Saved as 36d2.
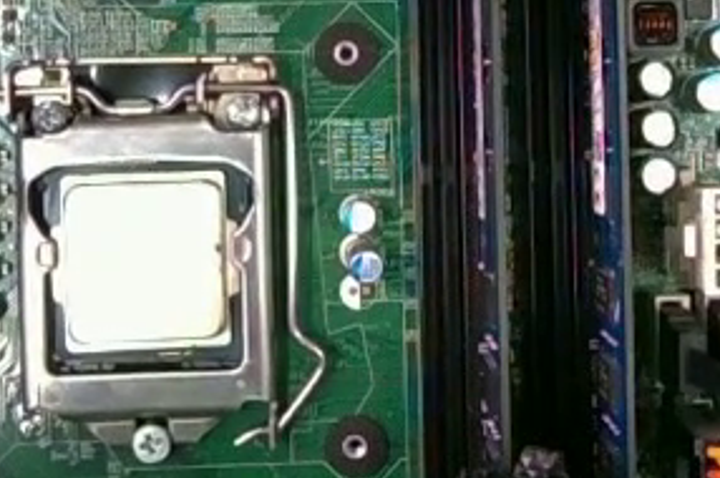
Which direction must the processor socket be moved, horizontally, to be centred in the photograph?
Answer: right
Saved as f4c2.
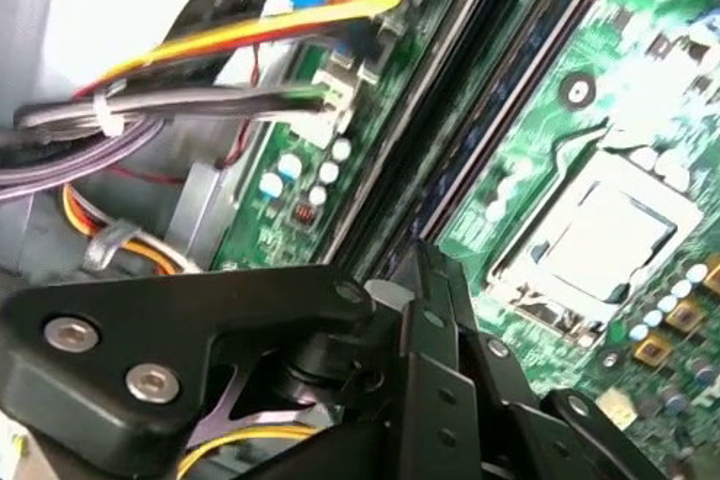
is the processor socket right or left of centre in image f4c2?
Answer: right
